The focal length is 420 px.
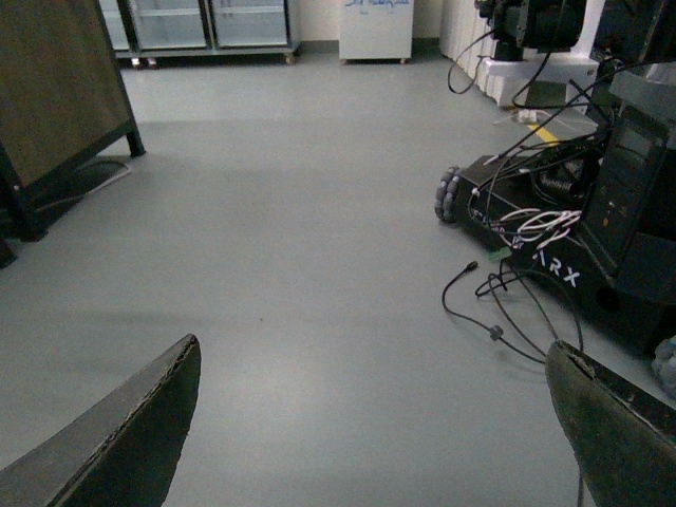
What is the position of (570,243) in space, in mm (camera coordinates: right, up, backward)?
(434, 28, -779)

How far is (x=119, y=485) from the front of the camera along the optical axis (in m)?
0.070

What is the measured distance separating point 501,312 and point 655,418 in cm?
84.5

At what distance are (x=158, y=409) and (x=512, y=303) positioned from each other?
90.1 centimetres

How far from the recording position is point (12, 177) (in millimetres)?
1099

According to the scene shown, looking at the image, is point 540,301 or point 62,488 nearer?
point 62,488

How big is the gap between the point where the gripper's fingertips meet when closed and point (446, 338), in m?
0.746

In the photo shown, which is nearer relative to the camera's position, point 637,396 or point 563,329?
point 637,396

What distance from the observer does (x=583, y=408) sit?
8.6 cm

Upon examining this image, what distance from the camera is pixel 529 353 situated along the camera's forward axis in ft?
2.497

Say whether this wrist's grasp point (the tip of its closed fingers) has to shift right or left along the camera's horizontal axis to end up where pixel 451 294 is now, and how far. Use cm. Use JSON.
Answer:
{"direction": "right", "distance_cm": 23.9}

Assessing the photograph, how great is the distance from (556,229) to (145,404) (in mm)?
873

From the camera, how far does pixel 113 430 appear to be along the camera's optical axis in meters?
0.069

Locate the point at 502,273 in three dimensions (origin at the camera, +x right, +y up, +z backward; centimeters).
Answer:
(36.2, -3.2, -92.6)

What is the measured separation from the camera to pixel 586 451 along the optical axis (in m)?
0.086

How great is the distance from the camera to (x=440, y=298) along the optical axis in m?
0.909

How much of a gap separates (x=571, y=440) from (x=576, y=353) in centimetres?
1.9

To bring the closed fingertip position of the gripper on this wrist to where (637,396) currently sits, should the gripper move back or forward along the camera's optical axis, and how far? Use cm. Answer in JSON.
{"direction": "back", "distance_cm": 2.2}

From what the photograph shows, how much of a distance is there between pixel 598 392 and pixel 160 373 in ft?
0.283

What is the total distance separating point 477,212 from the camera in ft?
3.269

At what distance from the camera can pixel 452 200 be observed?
3.521 feet

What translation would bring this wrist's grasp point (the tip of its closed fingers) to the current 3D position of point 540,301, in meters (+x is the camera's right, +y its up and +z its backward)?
(0.421, -0.069, -0.788)

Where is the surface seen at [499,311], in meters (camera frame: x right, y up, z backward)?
(0.332, -0.108, -0.866)

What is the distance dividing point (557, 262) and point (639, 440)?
835 millimetres
